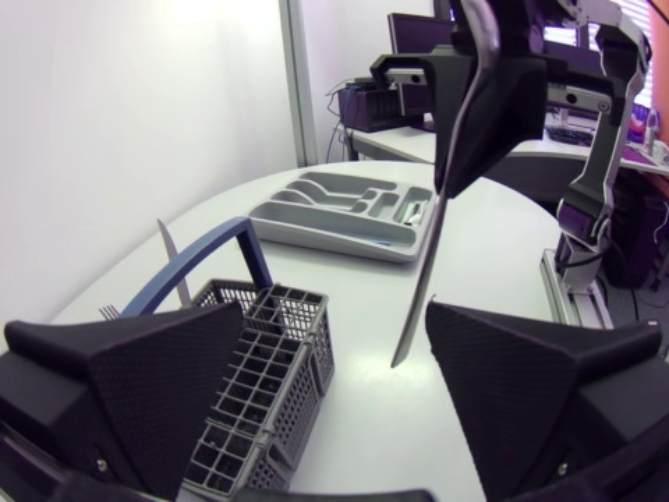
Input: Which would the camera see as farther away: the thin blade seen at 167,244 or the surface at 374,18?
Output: surface at 374,18
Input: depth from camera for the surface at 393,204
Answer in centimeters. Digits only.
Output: 69.8
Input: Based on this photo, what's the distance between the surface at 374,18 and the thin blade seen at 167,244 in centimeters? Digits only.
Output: 211.8
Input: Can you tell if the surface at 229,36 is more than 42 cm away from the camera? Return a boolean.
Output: True
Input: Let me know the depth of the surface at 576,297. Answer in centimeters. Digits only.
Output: 35.4
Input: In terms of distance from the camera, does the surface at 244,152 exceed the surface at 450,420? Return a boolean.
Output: True
